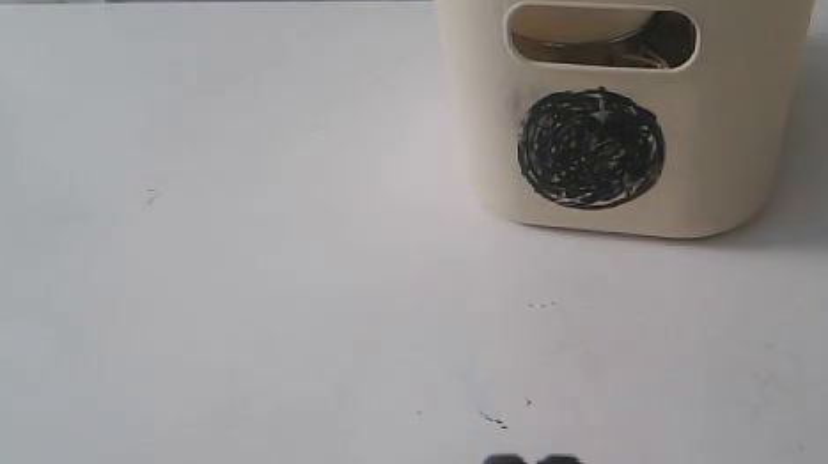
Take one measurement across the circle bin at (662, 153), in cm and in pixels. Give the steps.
Physical size ≈ 15.1 cm
Edges: (447, 69), (796, 69)
Size in pixels = 796 - 447 = 349 px
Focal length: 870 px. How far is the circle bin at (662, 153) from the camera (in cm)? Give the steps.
Distance from the camera = focal length * physical size / size in pixels = 870 * 15.1 / 349 = 37.6 cm
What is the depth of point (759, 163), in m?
0.401
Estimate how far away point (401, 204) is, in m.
0.459
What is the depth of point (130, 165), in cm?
50.4
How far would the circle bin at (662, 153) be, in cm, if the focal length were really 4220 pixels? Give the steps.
Distance from the camera = focal length * physical size / size in pixels = 4220 * 15.1 / 349 = 182.6 cm
